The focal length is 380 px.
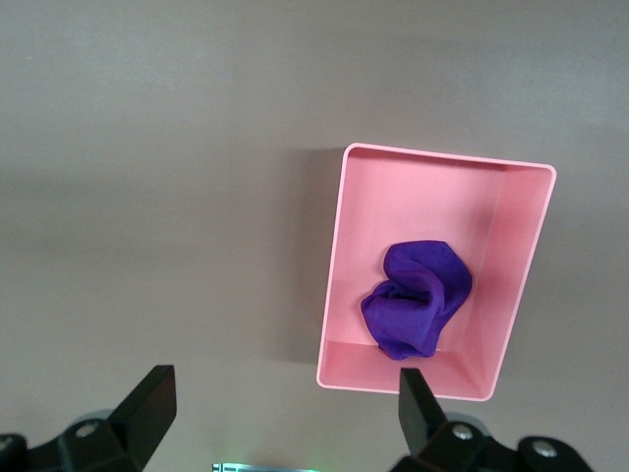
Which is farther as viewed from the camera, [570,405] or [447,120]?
[570,405]

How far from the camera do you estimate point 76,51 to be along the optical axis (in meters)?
0.483

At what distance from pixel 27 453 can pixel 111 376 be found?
61.2 cm

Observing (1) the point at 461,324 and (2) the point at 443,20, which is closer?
(2) the point at 443,20

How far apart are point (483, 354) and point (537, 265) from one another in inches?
6.17

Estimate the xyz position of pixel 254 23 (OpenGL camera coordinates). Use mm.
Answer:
(-79, 268, -473)

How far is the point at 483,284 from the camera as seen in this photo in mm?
561

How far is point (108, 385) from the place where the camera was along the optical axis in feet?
2.083

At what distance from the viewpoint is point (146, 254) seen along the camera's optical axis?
1.849ft

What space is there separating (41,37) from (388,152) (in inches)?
18.49

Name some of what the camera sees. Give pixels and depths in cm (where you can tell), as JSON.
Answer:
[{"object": "pink bin", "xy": [339, 265]}, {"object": "cloth", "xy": [417, 300], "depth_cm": 54.1}]

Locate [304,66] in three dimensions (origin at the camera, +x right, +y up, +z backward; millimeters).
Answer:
(-16, 220, -487)

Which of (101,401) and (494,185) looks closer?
(494,185)

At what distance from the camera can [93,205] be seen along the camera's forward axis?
1.779ft

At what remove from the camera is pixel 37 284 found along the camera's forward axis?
58.0 centimetres

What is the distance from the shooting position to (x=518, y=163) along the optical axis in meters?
0.426

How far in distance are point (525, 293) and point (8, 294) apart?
31.48 inches

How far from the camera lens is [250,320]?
0.595m
